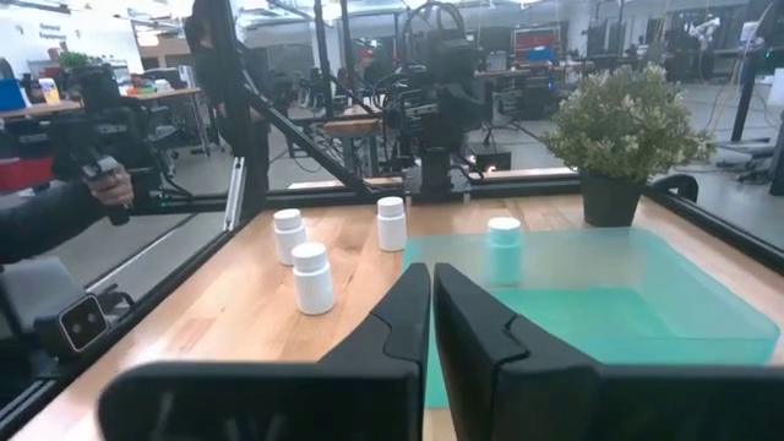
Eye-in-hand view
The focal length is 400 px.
**Find the left/right offset of the cap seen at <390, 203> relative to the tips of the gripper. (Unit: centimetres) Return JSON. Count right as positive.**
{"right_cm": -1.3}

**Looking at this photo, what's the depth of the cap seen at <390, 203>? (Unit: centimetres) Return JSON.**
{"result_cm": 54.9}

**the bottle seen at <393, 234> less than 70cm from the end effector fingertips
Return JSON.**
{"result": true}

